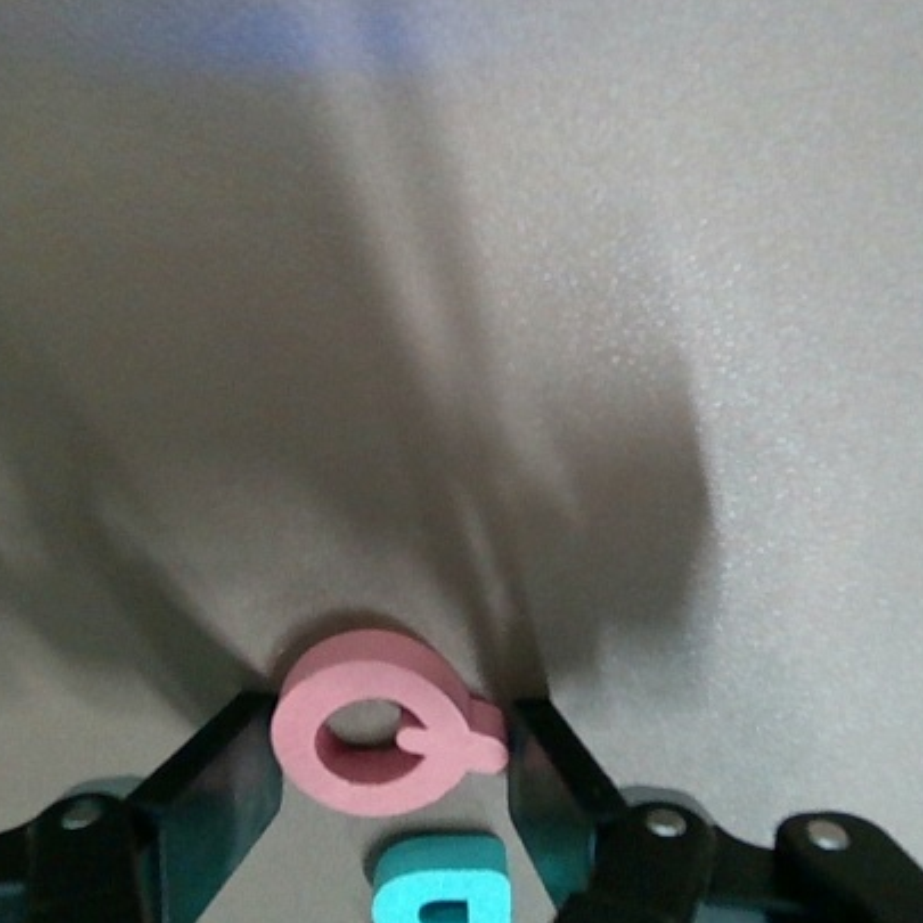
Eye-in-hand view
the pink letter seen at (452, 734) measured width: 1.3 inches.
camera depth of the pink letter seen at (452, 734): 5.6 inches.
